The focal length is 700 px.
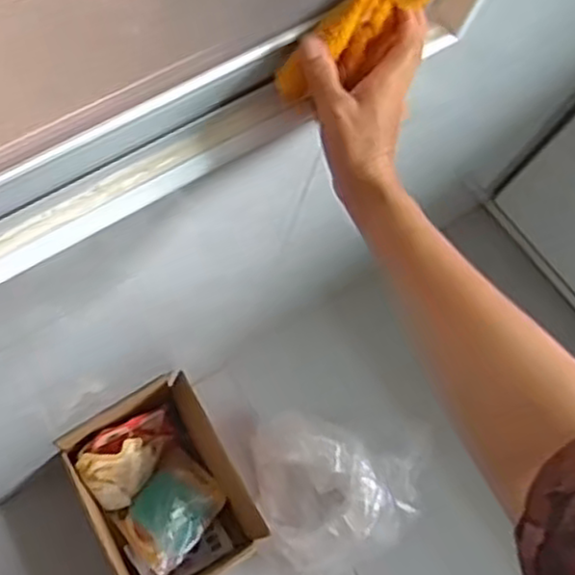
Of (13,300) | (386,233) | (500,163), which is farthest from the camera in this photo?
(500,163)

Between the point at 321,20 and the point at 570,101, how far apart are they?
3.122 feet

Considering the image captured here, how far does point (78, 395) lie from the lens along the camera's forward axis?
128.6 centimetres

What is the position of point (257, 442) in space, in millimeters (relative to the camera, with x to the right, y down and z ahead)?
(-64, 294, 1403)

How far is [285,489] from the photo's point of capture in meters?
1.399

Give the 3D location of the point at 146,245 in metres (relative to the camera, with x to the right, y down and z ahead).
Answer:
(-0.264, -0.079, 1.284)

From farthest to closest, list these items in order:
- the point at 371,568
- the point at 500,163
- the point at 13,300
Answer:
the point at 500,163
the point at 371,568
the point at 13,300

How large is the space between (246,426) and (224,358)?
0.138m

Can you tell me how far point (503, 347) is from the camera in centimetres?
47.0

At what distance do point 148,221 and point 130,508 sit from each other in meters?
0.531

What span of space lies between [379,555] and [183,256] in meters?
0.620

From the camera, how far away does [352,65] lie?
531mm

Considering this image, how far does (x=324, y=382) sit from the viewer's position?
58.24 inches

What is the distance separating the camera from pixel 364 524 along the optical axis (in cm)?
128.1

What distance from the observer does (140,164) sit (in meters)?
0.526

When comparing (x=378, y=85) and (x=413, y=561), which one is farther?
(x=413, y=561)

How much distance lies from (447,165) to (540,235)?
0.247 meters

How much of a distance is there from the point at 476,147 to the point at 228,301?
0.655 m

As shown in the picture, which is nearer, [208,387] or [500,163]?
[208,387]

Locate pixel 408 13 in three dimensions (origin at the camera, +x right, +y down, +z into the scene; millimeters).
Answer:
(92, -207, 519)

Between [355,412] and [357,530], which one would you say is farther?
[355,412]

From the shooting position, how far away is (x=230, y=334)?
135.8cm

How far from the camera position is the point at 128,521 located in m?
1.315
